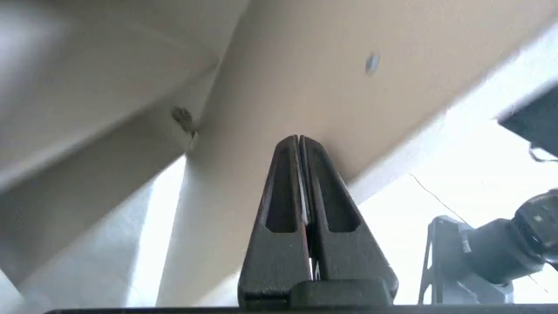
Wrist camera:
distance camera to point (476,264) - 41.7 cm
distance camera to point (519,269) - 38.1 cm
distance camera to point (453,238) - 45.7 cm
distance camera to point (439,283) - 41.8 cm
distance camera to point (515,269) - 38.3 cm
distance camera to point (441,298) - 40.4 cm
